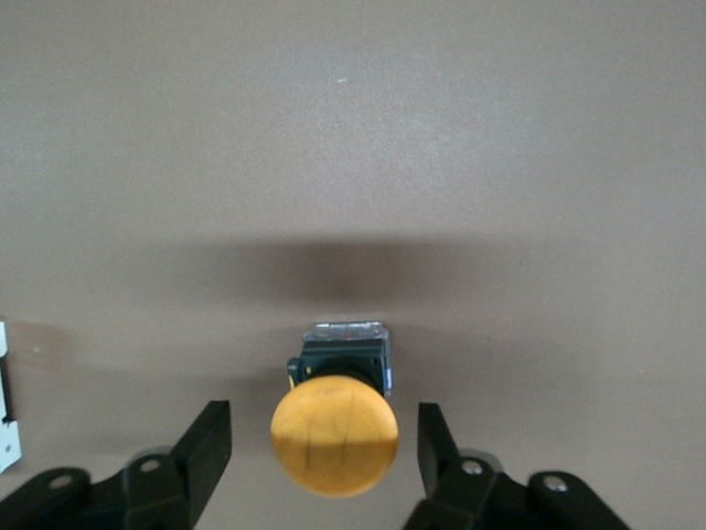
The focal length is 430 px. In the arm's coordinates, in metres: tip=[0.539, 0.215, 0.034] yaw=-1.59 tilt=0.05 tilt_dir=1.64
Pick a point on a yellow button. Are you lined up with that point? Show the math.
Yellow button: pixel (335, 433)
Going straight down, the gripper lands at: (327, 422)
Gap right in the image ≈ 0.007 m
Gap up in the image ≈ 0.015 m (measured in the arm's xy plane; from this camera angle, the point appears below the landing spot)
Image right, in the arm's axes = (cos(yaw), sin(yaw)) = (cos(-1.59), sin(-1.59)) = (-0.019, -1.000)
Image up, in the arm's axes = (-sin(yaw), cos(yaw)) = (1.000, -0.019)
Move = gap right × image right + gap up × image up = 0.007 × (-0.019, -1.000) + 0.015 × (1.000, -0.019) = (0.015, -0.007) m
New position = tip + move = (0.539, 0.215) + (0.015, -0.007) = (0.554, 0.208) m
Distance to move = √(0.015² + (-0.007)²) = 0.017 m
Lined up (within 0.02 m)? 0.017 < 0.02, so yes
